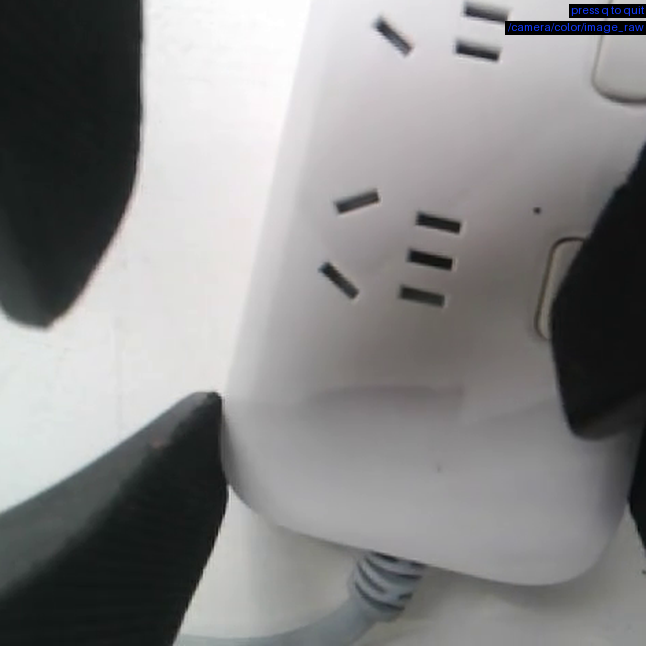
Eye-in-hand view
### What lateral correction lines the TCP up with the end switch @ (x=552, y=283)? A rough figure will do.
Something like 0.02 m right.

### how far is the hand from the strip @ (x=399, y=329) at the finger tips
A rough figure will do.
Approximately 0.03 m.

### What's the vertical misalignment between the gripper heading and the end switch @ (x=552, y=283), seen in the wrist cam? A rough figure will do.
Jog 0.03 m up.

